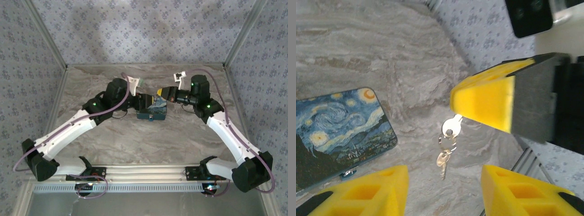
The tin at x=337, y=130 sideways from the fingers: how far?
Answer: 6.7 in to the left
What's the camera depth reading for the tin at x=337, y=130?
Answer: 11.0 in
